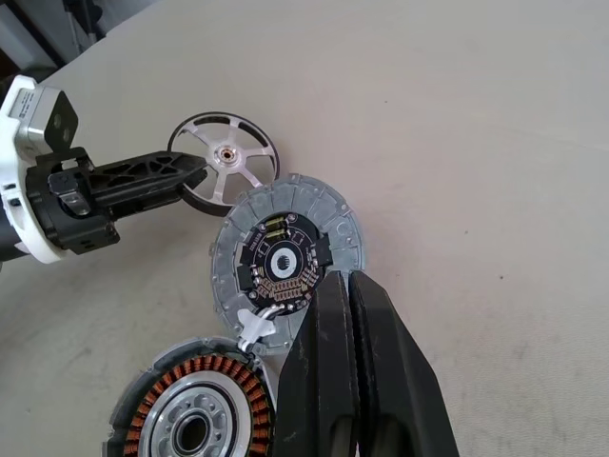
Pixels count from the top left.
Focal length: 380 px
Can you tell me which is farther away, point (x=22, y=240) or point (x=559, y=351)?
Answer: point (x=22, y=240)
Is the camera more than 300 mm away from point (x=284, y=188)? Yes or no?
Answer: no
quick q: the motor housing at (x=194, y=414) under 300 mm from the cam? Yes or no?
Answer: yes
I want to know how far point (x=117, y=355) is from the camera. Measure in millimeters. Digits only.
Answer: 249
